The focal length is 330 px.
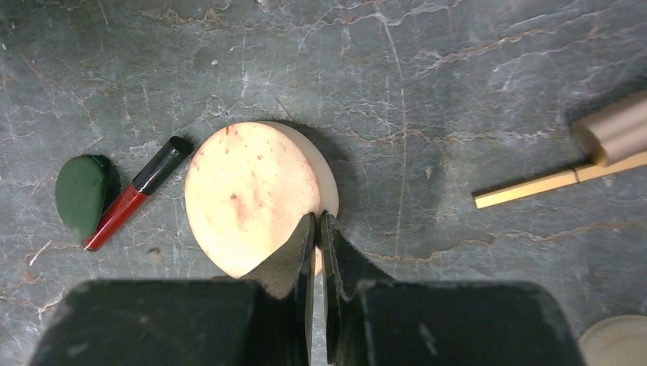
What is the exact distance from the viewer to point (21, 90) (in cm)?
20.8

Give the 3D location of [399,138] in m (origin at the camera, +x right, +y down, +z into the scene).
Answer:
(0.036, -0.021, 0.155)

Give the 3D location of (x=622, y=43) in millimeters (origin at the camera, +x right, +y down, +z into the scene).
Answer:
(116, -54, 126)

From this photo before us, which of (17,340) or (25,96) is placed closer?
(25,96)

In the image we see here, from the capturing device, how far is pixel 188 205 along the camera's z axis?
0.174 meters

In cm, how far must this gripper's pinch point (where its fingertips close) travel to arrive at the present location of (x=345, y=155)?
3.7

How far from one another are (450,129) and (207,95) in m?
0.124

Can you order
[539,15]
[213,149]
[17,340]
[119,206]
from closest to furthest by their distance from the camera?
[539,15], [213,149], [119,206], [17,340]

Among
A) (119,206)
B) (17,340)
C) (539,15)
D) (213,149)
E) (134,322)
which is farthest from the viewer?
(17,340)

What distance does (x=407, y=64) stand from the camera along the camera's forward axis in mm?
147

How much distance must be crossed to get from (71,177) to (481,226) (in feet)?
0.778

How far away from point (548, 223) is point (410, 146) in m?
0.070

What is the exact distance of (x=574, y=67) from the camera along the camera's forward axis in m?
0.131

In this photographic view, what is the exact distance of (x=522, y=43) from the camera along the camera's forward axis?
0.134m

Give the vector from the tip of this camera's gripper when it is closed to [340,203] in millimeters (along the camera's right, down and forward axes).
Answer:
(11, -7, 20)

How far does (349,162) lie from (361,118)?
0.86 inches

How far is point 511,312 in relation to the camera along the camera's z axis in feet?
0.104

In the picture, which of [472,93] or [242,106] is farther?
[242,106]

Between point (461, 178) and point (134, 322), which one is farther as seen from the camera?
point (461, 178)

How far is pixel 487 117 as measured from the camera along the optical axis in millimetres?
144

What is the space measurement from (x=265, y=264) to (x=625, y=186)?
15.1 cm

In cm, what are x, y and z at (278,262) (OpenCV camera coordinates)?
(-1.2, 2.1, 8.9)

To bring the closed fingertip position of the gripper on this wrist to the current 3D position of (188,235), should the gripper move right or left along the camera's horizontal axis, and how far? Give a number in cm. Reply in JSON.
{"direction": "left", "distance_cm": 8.0}

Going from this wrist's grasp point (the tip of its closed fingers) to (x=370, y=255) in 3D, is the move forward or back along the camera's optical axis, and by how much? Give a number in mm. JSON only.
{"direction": "forward", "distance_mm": 23}

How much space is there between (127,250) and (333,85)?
6.77 inches

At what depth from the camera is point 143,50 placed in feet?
0.587

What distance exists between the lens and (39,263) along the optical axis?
0.789ft
